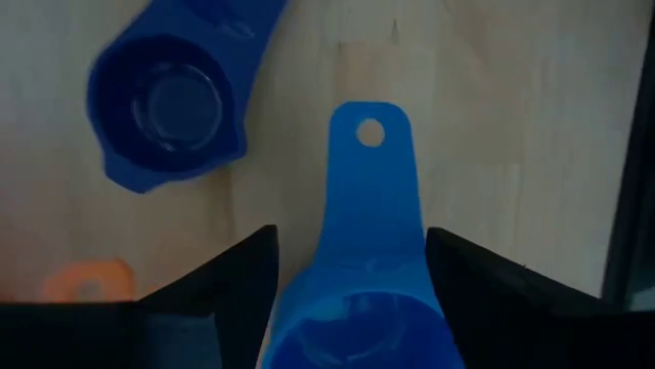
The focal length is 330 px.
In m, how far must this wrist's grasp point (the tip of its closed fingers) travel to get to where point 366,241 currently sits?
0.051

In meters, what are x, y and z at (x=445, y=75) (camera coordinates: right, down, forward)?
(0.052, -0.050, 0.148)

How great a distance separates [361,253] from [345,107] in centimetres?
6.9

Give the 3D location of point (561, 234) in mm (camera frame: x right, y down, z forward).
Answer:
(122, 24, 173)

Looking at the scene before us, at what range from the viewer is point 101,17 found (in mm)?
129

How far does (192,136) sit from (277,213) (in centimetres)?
5.0

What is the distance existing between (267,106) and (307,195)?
4.3 cm

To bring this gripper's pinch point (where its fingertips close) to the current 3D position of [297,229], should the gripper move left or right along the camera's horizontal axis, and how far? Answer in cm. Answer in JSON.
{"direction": "left", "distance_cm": 2.5}

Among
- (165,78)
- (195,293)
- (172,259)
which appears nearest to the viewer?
(195,293)

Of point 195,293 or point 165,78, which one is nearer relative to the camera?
point 195,293

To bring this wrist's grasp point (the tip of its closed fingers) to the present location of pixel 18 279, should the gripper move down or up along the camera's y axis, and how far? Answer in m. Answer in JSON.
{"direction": "down", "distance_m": 0.022}

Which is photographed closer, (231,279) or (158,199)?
(231,279)

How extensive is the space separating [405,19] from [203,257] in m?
0.140

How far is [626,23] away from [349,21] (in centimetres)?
12.9

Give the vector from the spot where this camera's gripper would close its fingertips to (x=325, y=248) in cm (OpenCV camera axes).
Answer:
(-1.2, 1.0, 5.0)

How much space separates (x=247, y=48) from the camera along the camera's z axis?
120 millimetres

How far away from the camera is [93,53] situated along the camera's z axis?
5.19 inches

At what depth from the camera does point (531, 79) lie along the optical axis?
152mm

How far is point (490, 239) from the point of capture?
16.9cm

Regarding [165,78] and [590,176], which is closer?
[165,78]

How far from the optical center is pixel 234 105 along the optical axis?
123 millimetres

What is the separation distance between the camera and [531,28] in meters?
0.147

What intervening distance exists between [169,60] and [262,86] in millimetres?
36

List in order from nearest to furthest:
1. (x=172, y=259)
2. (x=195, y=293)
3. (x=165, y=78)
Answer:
(x=195, y=293)
(x=165, y=78)
(x=172, y=259)

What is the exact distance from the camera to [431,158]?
15.6cm

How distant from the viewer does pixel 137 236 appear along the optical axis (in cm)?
15.0

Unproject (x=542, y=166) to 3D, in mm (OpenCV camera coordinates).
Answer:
(106, -10, 163)
